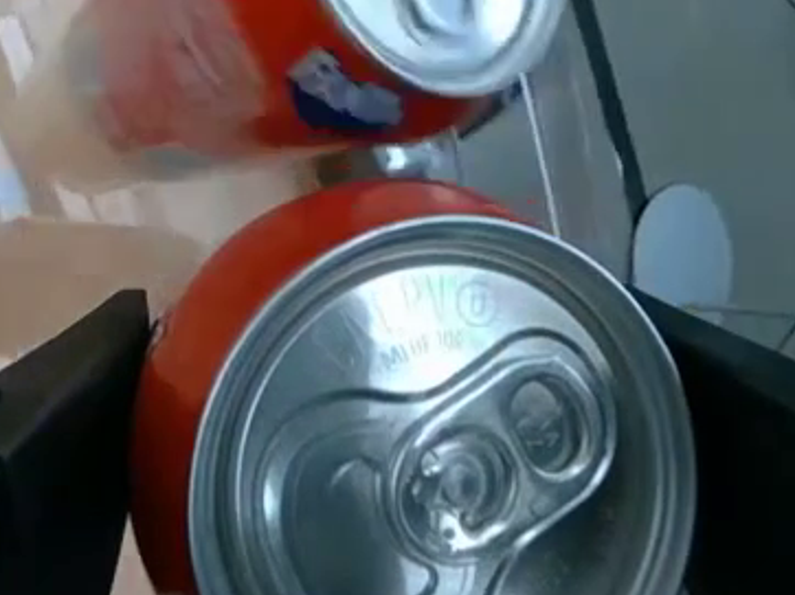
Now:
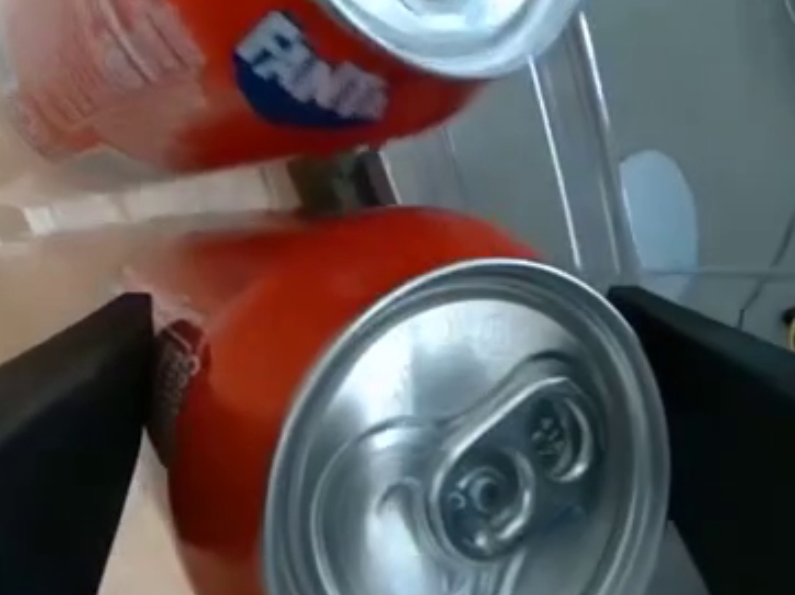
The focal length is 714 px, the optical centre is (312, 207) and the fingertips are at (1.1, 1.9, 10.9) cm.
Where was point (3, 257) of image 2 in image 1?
[41, 244]
